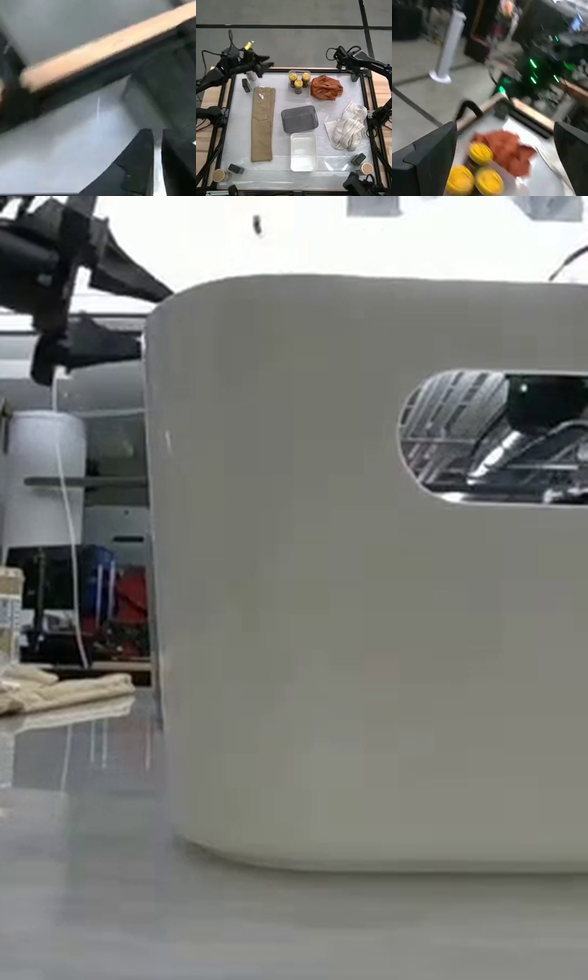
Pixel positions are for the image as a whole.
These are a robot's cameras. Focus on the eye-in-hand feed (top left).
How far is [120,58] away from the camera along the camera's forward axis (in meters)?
0.24

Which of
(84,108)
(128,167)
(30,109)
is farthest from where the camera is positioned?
(84,108)

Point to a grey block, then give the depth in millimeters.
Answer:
(171,89), 232 millimeters

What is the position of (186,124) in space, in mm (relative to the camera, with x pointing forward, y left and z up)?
(225, -79, -23)

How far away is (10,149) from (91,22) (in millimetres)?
934

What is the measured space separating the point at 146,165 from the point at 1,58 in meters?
0.16

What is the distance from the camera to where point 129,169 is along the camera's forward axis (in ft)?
0.23

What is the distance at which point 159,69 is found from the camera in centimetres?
23.8

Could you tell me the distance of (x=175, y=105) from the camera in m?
0.23

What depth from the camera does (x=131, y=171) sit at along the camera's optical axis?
0.07 meters

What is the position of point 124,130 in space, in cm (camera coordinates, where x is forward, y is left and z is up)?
(23.6, -2.5, -2.9)

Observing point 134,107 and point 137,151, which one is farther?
point 134,107

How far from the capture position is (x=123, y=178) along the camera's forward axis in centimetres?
6.5

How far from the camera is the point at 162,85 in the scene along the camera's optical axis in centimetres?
23.3

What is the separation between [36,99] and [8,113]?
24mm

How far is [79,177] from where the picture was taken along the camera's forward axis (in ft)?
0.74

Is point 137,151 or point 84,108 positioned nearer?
point 137,151

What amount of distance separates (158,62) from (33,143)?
0.13 meters
